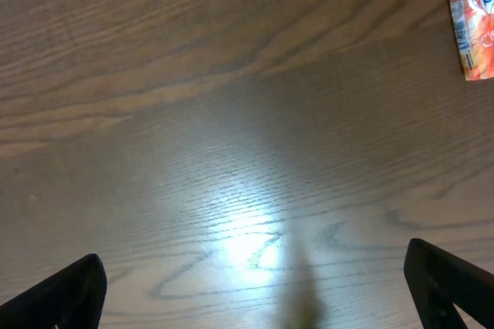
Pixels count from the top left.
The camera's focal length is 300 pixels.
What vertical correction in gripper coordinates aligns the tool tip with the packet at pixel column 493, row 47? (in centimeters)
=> up: 5.7
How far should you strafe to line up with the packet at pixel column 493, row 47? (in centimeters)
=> right: 20.7
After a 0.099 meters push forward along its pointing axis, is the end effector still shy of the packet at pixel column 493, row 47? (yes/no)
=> Yes
